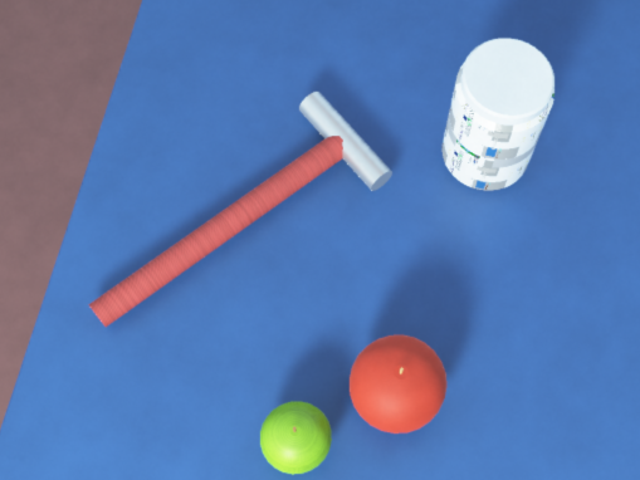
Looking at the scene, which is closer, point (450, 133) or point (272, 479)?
point (272, 479)

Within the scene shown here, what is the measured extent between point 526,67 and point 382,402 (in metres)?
0.310

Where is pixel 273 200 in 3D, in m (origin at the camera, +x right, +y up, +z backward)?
(-0.043, 0.037, -0.933)

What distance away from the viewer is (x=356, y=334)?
2.965 feet

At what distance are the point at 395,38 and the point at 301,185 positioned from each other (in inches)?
7.86

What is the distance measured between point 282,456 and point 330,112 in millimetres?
335

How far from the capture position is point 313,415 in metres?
0.827

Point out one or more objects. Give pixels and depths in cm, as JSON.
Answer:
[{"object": "hammer", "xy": [252, 206], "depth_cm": 92.6}, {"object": "jar", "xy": [497, 113], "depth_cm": 82.7}]

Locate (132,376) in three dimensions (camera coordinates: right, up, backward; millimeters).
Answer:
(-164, -120, -892)

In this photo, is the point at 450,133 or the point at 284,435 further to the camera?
the point at 450,133

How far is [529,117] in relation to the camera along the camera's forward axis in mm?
831

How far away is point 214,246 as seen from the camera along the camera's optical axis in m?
0.921

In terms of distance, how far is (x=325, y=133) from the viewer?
0.961m

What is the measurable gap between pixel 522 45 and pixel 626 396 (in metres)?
0.328

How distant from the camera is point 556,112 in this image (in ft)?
3.245

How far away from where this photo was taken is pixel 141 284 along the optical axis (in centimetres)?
89.8

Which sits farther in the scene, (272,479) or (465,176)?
(465,176)

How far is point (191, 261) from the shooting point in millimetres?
914
